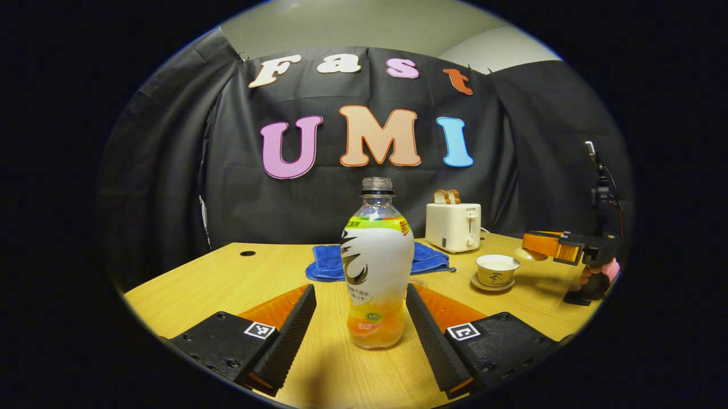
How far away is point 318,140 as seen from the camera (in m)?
0.699

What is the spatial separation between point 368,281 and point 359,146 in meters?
0.676

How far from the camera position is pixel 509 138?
796mm

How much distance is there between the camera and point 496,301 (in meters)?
0.207

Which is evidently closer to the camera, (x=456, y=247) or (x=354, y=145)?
(x=456, y=247)

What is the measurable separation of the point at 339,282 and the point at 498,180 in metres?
0.969

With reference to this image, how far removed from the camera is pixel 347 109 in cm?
68.4

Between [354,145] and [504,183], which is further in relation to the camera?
[504,183]

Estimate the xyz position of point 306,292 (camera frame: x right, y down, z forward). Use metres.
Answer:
(-0.047, 0.075, 0.124)

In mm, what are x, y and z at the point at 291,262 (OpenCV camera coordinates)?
(-206, 171, 451)

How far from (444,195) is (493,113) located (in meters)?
0.833

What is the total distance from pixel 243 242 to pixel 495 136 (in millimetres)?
1424

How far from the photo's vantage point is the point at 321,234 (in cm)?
74.0

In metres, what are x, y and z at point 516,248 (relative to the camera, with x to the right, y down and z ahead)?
(0.528, 0.162, 0.468)

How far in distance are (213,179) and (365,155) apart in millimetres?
668

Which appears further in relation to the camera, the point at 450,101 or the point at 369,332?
the point at 450,101

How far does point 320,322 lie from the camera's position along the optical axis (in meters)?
0.204

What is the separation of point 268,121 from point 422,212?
871 mm

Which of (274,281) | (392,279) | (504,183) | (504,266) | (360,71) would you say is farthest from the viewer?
(504,183)

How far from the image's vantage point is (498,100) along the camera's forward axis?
0.783 meters

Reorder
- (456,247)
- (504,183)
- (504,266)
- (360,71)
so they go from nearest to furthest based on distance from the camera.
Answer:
(504,266), (456,247), (360,71), (504,183)

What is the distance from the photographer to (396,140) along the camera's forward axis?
739mm

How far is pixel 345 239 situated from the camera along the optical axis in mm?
137
